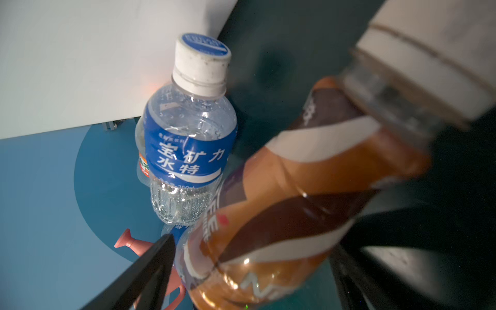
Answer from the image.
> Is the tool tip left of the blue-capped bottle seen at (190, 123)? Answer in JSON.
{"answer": false}
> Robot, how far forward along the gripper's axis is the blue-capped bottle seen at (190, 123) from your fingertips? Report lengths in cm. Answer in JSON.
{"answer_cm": 3.1}
